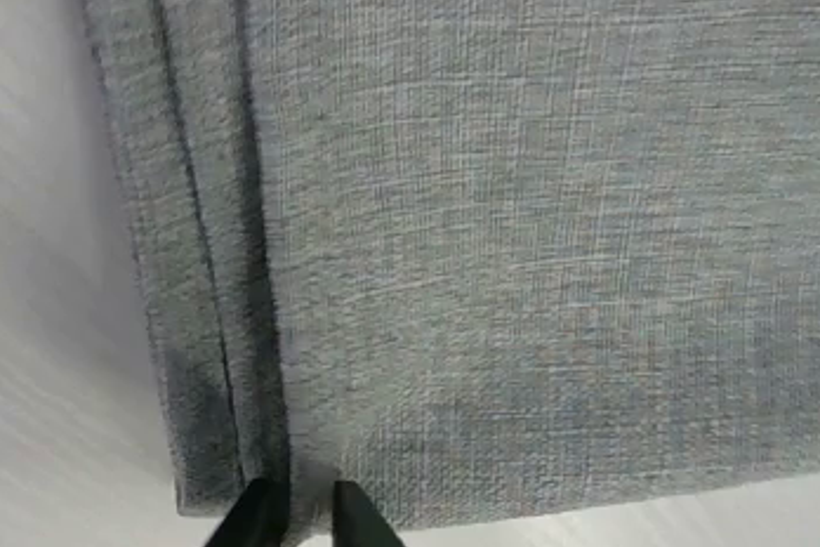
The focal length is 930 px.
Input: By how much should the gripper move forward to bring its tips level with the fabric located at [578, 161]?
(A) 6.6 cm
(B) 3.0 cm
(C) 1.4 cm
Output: (B)
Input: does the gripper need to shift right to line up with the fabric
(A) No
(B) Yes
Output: (B)
